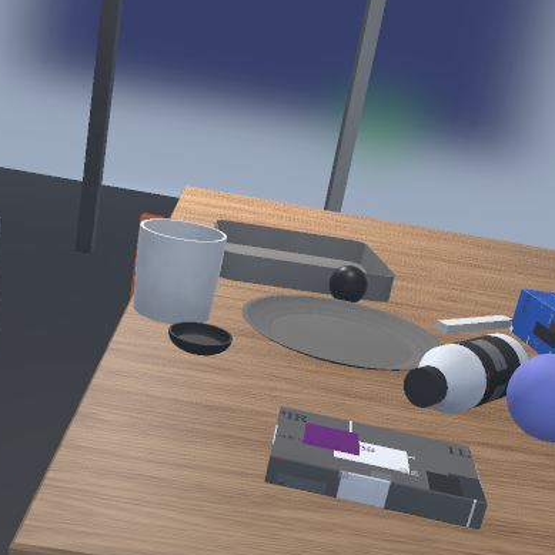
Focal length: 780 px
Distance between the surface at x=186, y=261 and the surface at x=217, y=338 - 7.3 cm
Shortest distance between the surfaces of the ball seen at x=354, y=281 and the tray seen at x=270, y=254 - 0.5 cm
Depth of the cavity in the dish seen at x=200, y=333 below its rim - 1.0 cm
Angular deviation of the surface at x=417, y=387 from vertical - 0°
